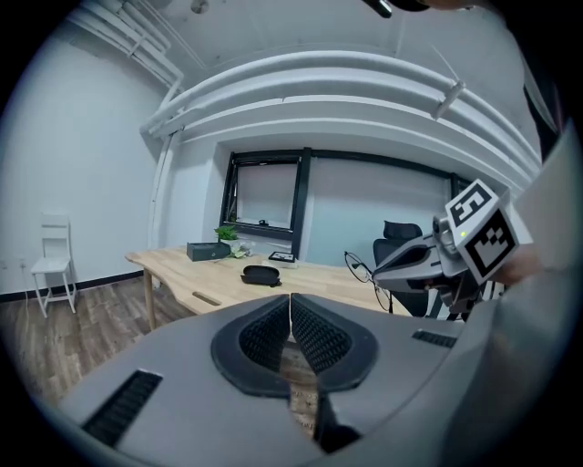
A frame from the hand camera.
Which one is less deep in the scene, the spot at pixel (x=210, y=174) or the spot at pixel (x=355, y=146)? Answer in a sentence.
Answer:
That's the spot at pixel (x=355, y=146).
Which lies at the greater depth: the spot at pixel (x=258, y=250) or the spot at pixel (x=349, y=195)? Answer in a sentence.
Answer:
That would be the spot at pixel (x=258, y=250).
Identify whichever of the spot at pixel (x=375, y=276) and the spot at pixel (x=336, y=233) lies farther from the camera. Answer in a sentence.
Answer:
The spot at pixel (x=336, y=233) is deeper.
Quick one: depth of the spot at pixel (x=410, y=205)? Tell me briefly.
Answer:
Looks like 1.13 m.
